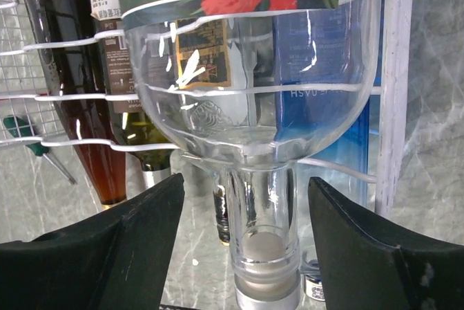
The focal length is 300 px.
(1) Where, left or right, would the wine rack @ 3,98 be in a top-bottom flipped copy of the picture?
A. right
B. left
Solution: B. left
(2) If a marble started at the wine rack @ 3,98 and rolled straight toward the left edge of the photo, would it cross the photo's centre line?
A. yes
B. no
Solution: B. no
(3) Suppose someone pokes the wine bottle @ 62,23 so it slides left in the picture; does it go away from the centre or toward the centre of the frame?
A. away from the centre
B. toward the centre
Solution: A. away from the centre
